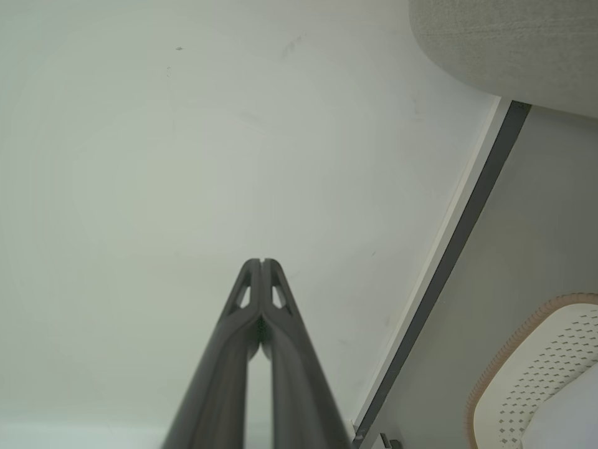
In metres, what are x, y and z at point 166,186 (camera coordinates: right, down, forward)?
(-0.242, -0.071, 0.540)

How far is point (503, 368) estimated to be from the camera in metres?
0.427

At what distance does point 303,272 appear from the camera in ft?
2.240

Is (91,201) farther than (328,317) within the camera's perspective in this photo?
No

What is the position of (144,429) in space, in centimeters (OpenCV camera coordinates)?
(-49.2, 65.4, 86.9)

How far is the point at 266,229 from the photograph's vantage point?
0.616 m

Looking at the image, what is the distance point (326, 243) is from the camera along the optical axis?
0.656 metres

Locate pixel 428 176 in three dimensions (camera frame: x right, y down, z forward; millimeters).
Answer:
(246, -92, 628)

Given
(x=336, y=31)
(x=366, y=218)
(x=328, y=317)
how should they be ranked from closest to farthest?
(x=336, y=31)
(x=366, y=218)
(x=328, y=317)

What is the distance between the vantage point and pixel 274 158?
21.81 inches

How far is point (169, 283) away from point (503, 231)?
0.681m

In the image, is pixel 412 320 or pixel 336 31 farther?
pixel 412 320

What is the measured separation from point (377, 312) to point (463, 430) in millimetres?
299

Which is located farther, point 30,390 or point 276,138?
point 30,390

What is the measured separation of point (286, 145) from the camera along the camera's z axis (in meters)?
0.547

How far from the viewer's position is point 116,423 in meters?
0.833

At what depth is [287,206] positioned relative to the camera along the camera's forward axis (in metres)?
0.601

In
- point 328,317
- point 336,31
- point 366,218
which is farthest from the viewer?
point 328,317

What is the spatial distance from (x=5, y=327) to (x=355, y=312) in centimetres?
83.1

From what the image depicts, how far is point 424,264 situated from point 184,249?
538mm

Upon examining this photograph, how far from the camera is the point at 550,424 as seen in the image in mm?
423

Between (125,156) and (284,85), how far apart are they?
29.2 cm

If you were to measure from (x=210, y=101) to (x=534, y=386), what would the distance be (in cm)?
64.6
